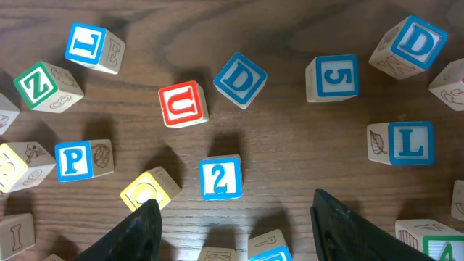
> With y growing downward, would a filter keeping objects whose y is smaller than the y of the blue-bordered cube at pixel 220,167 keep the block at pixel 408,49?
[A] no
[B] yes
B
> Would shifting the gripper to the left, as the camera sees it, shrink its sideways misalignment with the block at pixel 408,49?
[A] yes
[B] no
B
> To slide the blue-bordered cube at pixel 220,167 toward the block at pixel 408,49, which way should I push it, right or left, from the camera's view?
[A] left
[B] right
B
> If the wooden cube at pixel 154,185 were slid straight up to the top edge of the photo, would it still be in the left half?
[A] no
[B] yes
B
